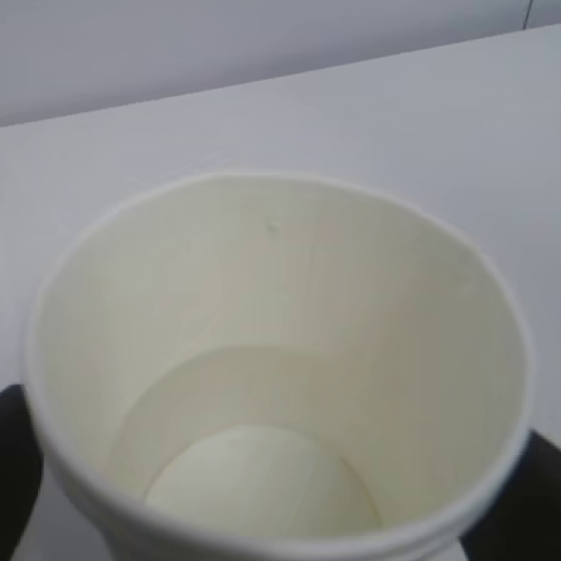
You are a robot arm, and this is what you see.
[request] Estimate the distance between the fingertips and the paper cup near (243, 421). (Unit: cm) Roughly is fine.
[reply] 5 centimeters.
